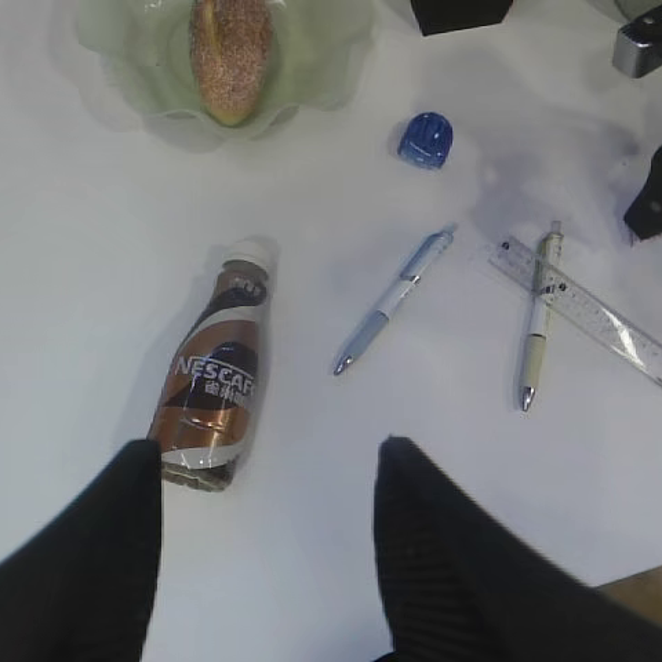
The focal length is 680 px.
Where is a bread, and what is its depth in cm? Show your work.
Location: (232, 31)
Opposite edges: (192, 62), (266, 62)
Apparent size = 266 - 192 = 74 px
True size ~ 5.4 cm
Depth = focal length * true size / apparent size = 680 * 5.4 / 74 = 49.6 cm
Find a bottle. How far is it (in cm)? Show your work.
Location: (207, 407)
Opposite edges: (178, 350), (258, 376)
Apparent size = sqrt((258 - 178)**2 + (376 - 350)**2) = 84 px
True size ~ 5.3 cm
Depth = focal length * true size / apparent size = 680 * 5.3 / 84 = 42.9 cm
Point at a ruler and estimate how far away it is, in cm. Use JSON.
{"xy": [566, 297], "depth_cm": 49.2}
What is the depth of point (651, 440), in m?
0.467
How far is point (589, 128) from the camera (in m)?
0.545
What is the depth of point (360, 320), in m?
0.484
